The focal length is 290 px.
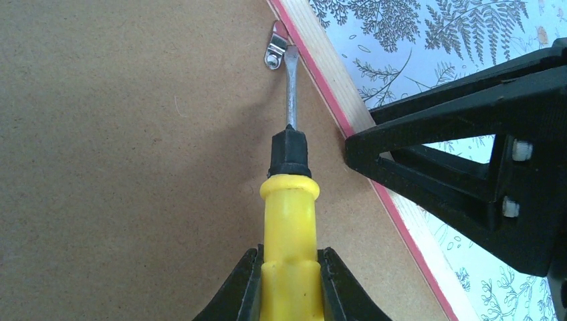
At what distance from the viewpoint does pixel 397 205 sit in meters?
0.139

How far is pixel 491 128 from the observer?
86mm

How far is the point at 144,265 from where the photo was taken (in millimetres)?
94

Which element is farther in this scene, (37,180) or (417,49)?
(417,49)

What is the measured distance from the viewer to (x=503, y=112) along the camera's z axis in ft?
0.272

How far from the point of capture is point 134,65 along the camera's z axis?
100 mm

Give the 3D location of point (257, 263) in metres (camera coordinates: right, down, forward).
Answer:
(-0.007, 0.028, 0.078)

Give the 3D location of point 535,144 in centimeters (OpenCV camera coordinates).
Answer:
(7.1, -0.4, 8.1)

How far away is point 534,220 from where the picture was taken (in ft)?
0.291

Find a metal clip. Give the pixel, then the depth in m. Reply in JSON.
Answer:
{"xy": [275, 48], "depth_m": 0.126}

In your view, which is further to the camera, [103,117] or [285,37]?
[285,37]

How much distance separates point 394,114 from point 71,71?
126 millimetres

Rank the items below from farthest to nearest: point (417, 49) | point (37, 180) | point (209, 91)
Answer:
point (417, 49)
point (209, 91)
point (37, 180)

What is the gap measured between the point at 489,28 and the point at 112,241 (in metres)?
0.291

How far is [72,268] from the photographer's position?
0.086 meters

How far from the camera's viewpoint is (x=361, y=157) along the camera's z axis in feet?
0.418

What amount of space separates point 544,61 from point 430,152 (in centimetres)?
5.1

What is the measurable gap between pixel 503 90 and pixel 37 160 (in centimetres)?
14.3

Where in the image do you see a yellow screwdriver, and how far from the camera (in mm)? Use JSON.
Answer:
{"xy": [289, 200], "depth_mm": 85}
